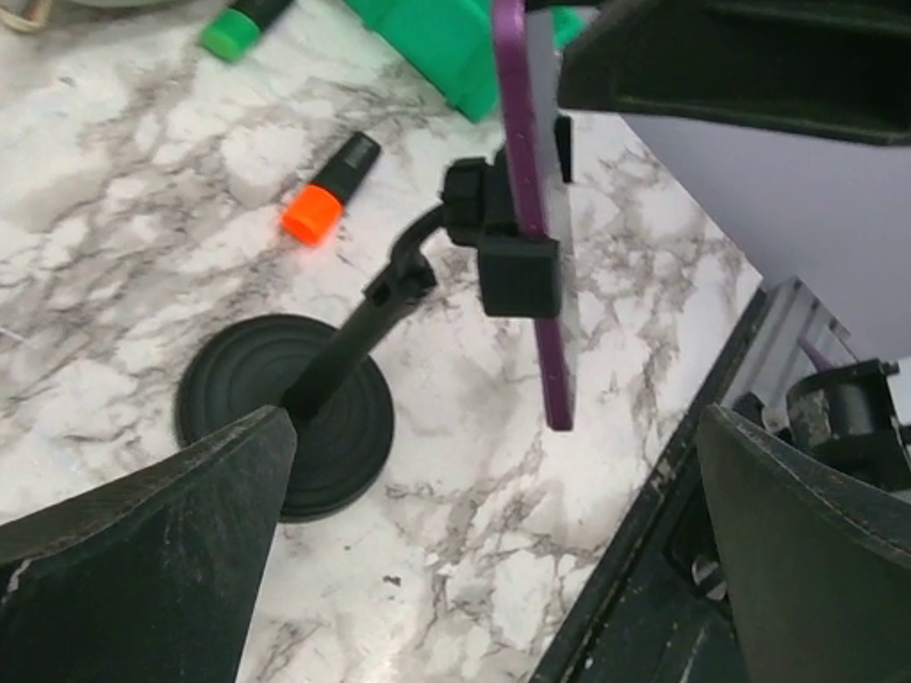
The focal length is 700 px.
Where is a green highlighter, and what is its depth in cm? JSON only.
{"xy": [238, 31], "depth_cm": 45.5}
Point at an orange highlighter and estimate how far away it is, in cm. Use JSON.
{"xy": [312, 214], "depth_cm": 42.1}
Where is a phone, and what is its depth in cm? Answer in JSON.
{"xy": [526, 57], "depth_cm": 15.8}
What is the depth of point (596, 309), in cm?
55.6
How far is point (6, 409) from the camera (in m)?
0.30
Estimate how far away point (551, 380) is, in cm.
22.2
